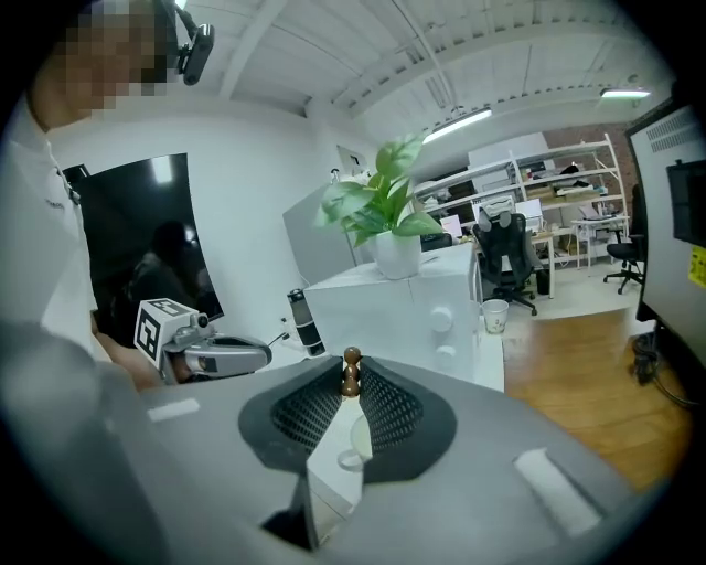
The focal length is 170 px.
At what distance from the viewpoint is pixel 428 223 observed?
22.2 centimetres

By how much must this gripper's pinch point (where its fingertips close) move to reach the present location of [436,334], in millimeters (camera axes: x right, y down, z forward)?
(154, 47, 166)

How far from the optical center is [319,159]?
1465mm

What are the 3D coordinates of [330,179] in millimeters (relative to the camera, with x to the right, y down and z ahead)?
(-229, -980, 1492)

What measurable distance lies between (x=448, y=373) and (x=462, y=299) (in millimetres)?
164

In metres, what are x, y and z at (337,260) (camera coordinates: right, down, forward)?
(-0.097, -0.104, 0.960)

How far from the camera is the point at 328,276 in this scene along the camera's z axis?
1042mm

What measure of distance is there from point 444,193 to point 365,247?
3634 millimetres

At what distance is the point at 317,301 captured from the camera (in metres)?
0.49

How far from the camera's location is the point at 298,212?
1035 mm

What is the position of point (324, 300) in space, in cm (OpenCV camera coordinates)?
(-8.1, 6.2, 46.4)

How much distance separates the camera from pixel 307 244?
107.3 cm

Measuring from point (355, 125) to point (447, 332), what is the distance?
2605 millimetres

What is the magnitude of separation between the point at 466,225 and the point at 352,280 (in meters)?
2.92

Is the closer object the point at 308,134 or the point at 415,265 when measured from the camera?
the point at 415,265

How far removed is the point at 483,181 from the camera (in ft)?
9.74

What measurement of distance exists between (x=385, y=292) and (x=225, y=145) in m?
1.48

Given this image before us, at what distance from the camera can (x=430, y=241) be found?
1886 mm

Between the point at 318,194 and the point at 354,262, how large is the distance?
451mm

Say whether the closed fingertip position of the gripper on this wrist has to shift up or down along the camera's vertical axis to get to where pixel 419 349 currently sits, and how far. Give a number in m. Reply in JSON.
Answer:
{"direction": "down", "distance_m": 0.087}

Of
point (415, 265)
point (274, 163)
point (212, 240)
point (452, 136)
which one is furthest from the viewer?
point (452, 136)

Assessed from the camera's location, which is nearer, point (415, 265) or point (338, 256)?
point (415, 265)

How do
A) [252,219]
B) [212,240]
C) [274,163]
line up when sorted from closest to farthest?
[212,240] < [252,219] < [274,163]

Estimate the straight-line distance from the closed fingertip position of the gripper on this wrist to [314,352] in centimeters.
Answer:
55.5

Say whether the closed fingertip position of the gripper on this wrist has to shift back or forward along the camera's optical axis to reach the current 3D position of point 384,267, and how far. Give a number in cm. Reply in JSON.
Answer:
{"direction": "forward", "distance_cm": 19.0}

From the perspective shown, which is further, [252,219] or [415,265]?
[252,219]

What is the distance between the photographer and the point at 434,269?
10.87 inches
